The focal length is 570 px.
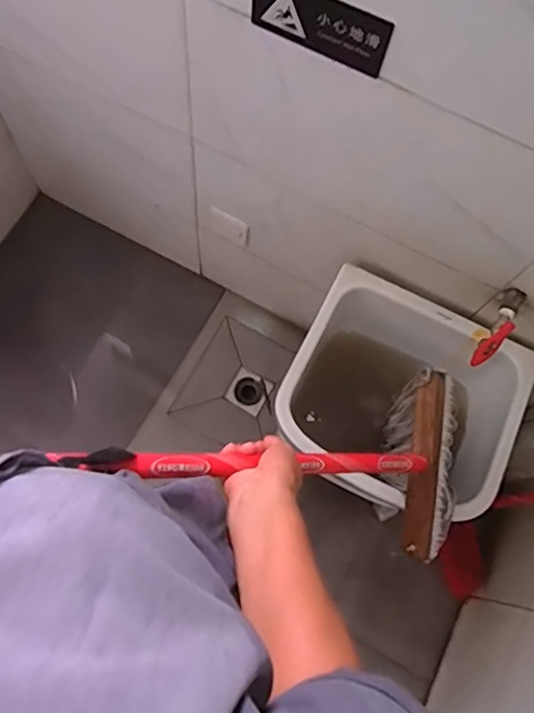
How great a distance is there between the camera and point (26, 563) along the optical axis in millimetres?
262

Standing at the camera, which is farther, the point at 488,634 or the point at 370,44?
the point at 488,634

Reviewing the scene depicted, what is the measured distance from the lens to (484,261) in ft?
2.852

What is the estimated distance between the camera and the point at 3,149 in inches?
48.32

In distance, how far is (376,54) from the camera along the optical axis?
2.123 ft

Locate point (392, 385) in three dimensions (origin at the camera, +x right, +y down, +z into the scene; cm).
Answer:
(23.7, 5.1, 108.2)

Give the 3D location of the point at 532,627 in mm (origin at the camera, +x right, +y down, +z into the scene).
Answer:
(458, 463, 1013)

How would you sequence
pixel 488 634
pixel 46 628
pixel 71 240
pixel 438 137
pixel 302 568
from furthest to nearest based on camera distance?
pixel 71 240 → pixel 488 634 → pixel 438 137 → pixel 302 568 → pixel 46 628

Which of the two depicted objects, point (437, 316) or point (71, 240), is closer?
point (437, 316)

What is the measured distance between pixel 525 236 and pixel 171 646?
733mm

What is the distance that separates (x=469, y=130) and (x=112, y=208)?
865 mm

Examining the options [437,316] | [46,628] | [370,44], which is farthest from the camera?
[437,316]

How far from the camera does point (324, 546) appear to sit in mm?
1328

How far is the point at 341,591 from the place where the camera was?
1.325 metres

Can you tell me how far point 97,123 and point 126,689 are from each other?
1.111 meters

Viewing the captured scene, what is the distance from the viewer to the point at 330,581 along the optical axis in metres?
1.331

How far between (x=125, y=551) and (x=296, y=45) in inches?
25.79

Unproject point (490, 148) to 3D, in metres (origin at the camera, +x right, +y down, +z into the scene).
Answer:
(0.281, -0.263, 0.704)

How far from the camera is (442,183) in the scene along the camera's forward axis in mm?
782

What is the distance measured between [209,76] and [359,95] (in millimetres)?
255

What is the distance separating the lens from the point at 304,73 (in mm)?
736

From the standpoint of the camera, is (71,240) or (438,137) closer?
(438,137)

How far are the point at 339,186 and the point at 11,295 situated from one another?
3.492ft
